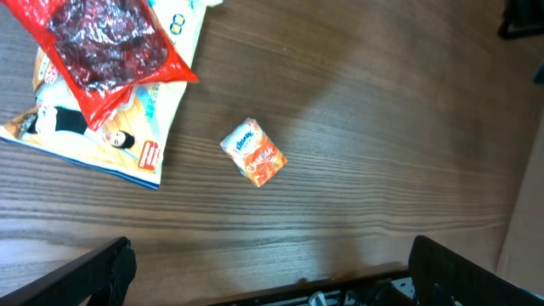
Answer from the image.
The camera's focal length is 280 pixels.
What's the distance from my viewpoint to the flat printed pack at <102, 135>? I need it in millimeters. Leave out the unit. 243
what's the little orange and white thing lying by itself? a small printed packet
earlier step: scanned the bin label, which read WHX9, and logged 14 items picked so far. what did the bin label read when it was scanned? the bin label read WHX9.
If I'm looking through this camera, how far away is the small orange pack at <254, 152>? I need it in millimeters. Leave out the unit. 331
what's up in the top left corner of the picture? it's a shiny red packet with dark stuff inside, lying on a bigger printed bag.
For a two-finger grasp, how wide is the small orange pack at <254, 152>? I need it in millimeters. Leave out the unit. 51
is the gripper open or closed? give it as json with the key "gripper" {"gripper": "open"}
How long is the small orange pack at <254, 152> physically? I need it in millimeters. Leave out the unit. 75
